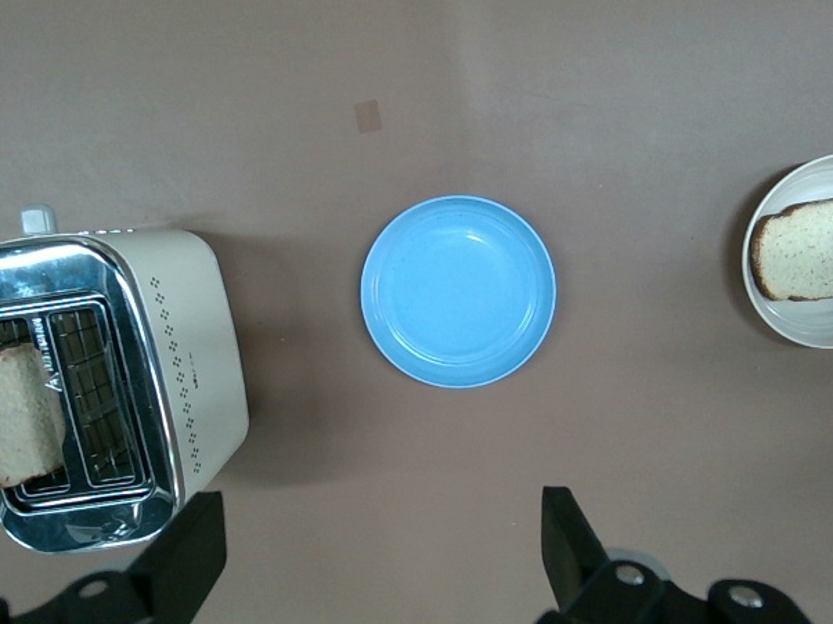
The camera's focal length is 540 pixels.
Q1. Quick question: the toaster or the bread slice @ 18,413, which is farther from the gripper's fingertips?
A1. the bread slice

Q2. Can you tell me which way the gripper should slide sideways to avoid the blue plate @ 458,278?
A2. left

Q3. Would a 80 cm advance of the gripper push its fingertips past the spot where they're even with the blue plate @ 458,278? Write 1 for yes and 0 for no.
A3. 1

Q4. Quick question: up or down in the image to get the gripper closer to the blue plate @ 458,278?
A4. up

